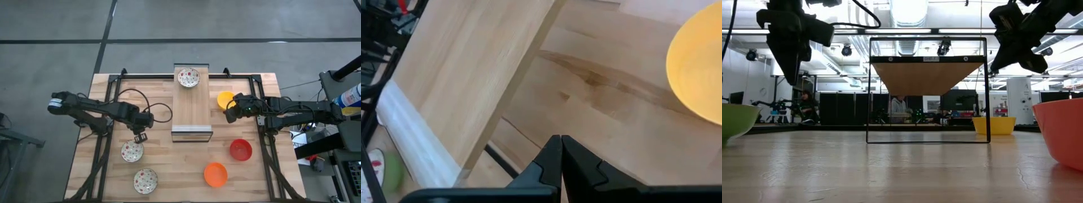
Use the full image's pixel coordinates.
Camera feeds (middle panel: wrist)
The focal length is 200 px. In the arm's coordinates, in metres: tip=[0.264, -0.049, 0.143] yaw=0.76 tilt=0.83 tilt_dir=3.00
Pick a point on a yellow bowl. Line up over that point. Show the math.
Yellow bowl: pixel (713, 68)
Spot straight below the gripper: (630, 157)
Gap right in the picture: about 0.088 m
Gap up in the picture: about 0.084 m
Picture right, in the arm's axes = (cos(yaw), sin(yaw)) = (cos(0.76), sin(0.76)) = (0.725, 0.689)
Picture up, in the arm's axes = (-sin(yaw), cos(yaw)) = (-0.689, 0.725)
Move = gap right * picture right + gap up * picture up = 0.088 * (0.725, 0.689) + 0.084 * (-0.689, 0.725) = (0.006, 0.122) m
Goal = tip + move = (0.264, -0.049) + (0.006, 0.122) = (0.270, 0.073) m
Distance to move = sqrt(0.006^2 + 0.122^2) = 0.122 m
Already lined up (within 0.02 m)? 0.122 >= 0.02, so no
